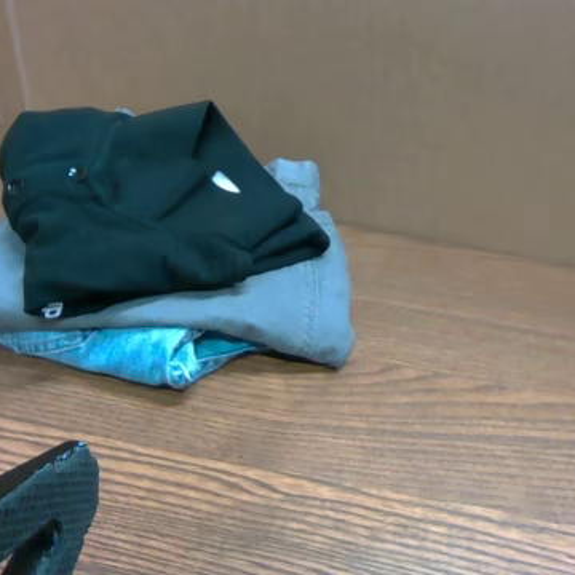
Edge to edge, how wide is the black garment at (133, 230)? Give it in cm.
It measures about 19.3 cm.
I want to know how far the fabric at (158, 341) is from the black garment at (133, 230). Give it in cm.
approx 7.4 cm
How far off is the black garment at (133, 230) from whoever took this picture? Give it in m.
Somewhere near 0.334 m.
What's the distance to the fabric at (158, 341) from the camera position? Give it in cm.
It's roughly 32.3 cm from the lens.
